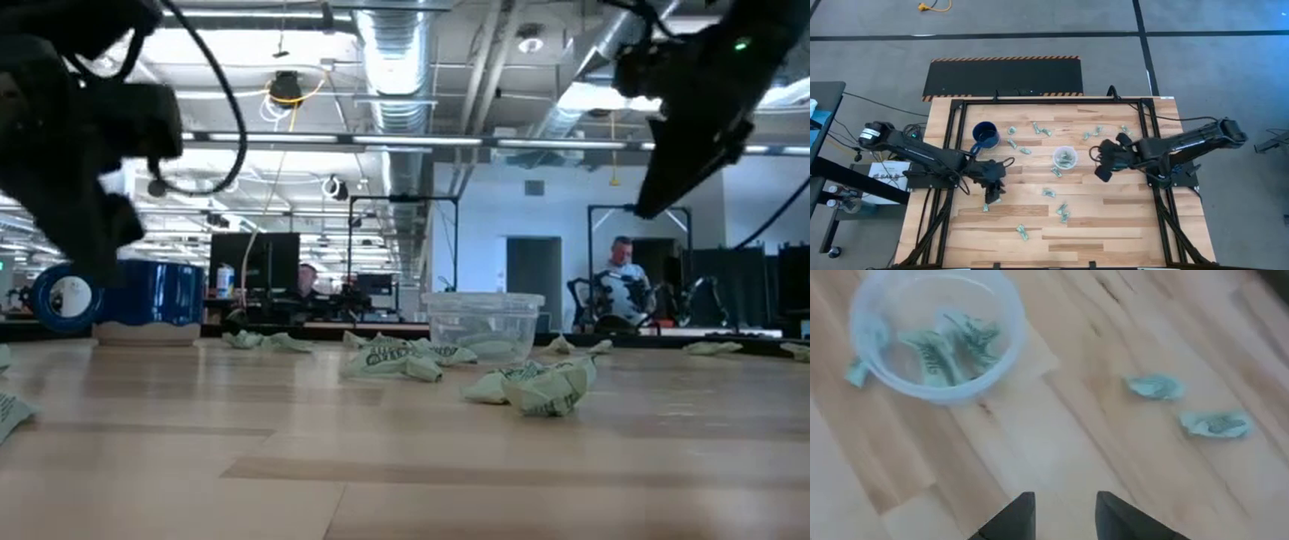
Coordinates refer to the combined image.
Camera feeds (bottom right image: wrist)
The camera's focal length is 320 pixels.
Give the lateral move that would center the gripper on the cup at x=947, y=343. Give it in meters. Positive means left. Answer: 0.076
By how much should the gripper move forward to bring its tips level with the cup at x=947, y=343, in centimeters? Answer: 15.1
